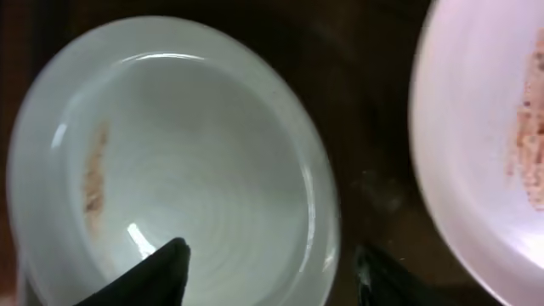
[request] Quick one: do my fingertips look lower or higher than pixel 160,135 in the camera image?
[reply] lower
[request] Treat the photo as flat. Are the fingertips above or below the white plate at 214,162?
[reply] below
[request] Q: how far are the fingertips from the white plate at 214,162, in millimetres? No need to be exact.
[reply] 71 mm
